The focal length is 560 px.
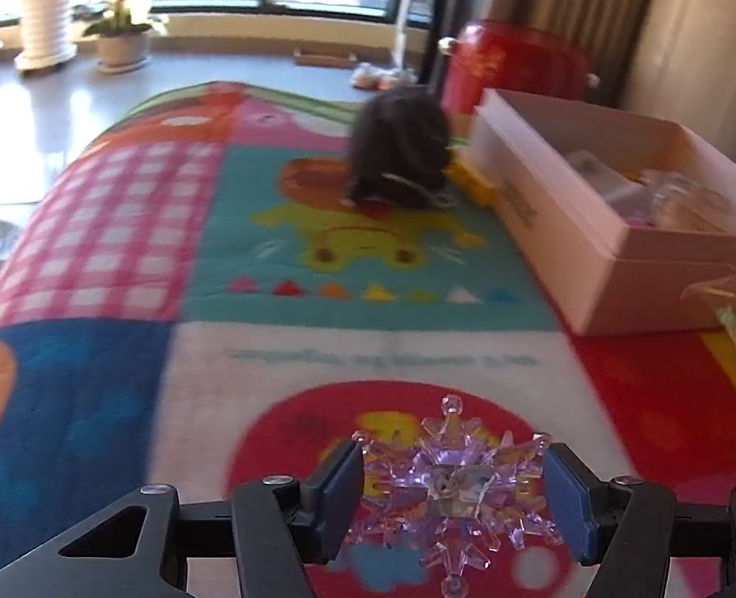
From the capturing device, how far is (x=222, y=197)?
338mm

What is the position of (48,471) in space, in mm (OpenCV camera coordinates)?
(-120, 60, 176)

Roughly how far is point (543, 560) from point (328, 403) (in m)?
0.103

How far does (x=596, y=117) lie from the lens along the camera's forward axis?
40.2cm

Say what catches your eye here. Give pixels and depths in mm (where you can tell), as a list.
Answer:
- colourful blanket (225, 246): 298 mm
- clear purple snowflake ornament (457, 485)

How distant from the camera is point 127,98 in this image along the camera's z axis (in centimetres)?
191.6

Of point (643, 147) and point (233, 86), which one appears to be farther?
point (233, 86)

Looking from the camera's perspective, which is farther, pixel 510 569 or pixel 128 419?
pixel 128 419

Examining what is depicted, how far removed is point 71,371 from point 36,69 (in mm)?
2637

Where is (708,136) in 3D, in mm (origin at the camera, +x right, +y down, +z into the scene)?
(613, -310, 865)

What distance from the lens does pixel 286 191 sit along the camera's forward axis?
35.3 cm

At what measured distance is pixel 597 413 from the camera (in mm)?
234

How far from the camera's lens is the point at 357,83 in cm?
221.0

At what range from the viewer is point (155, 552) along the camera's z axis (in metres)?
0.074

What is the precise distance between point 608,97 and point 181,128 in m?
0.961

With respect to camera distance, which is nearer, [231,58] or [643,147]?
[643,147]

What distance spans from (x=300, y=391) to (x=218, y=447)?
0.043m

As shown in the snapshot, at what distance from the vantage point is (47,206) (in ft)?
1.117
